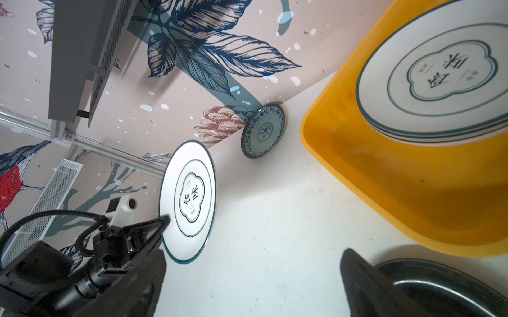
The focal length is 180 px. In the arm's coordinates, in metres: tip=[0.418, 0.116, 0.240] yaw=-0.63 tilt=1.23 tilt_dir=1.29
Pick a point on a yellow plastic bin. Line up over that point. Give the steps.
Yellow plastic bin: at (436, 188)
Where the gripper would land: (372, 276)
Offset right in the image: about 0.100 m
Offset up in the image: about 0.079 m
Image right, in the arm's axes = (cos(yaw), sin(yaw)) = (cos(-0.63), sin(-0.63)) = (0.808, -0.589)
Image up, in the arm's axes = (-sin(yaw), cos(yaw)) = (0.589, 0.808)
Move = offset right * image right + offset up * image up = 0.100 * (0.808, -0.589) + 0.079 * (0.589, 0.808) = (0.127, 0.005) m
New position = tip + move = (0.418, 0.116) + (0.127, 0.005) = (0.545, 0.121) m
Distance to move = sqrt(0.127^2 + 0.005^2) = 0.127 m
Lined up before moving (within 0.02 m)? 0.127 >= 0.02, so no
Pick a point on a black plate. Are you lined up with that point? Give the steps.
Black plate: at (450, 294)
Where the gripper would land: (372, 276)
Offset right in the image: about 0.066 m
Offset up in the image: about -0.017 m
Image right, in the arm's axes = (cos(yaw), sin(yaw)) = (cos(-0.63), sin(-0.63)) = (0.808, -0.589)
Image up, in the arm's axes = (-sin(yaw), cos(yaw)) = (0.589, 0.808)
Move = offset right * image right + offset up * image up = 0.066 * (0.808, -0.589) + (-0.017) * (0.589, 0.808) = (0.043, -0.053) m
New position = tip + move = (0.418, 0.116) + (0.043, -0.053) = (0.461, 0.063) m
Distance to move = sqrt(0.043^2 + (-0.053)^2) = 0.068 m
Lined up (within 0.02 m)? 0.068 >= 0.02, so no
